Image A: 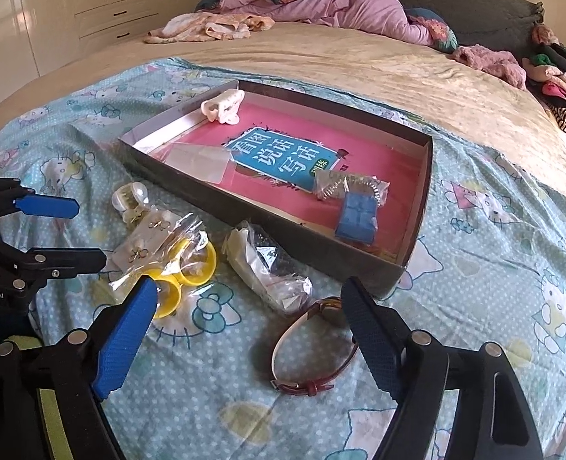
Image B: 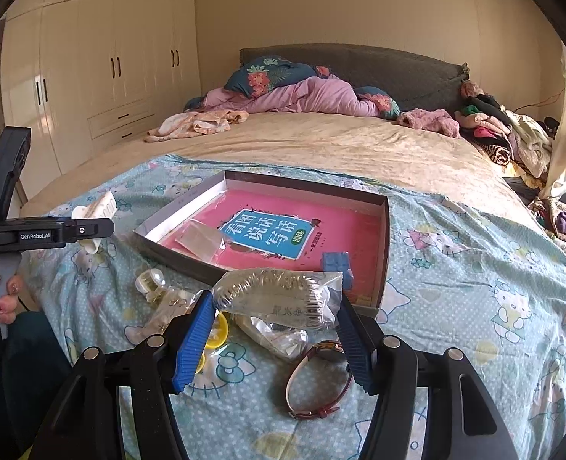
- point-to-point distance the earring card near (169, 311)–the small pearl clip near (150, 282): 0.04 m.
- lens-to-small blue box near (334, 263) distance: 0.24 m.
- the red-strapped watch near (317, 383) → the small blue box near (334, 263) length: 0.12 m.
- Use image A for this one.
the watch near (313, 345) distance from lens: 0.18 m.
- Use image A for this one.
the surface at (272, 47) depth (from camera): 0.70 m.
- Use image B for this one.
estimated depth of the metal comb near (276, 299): 0.11 m.
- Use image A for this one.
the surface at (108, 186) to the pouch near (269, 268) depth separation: 0.07 m.
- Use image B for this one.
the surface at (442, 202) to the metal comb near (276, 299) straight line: 0.45 m.
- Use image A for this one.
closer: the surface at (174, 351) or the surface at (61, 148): The surface at (174, 351).
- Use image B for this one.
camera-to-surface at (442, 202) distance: 0.40 m.
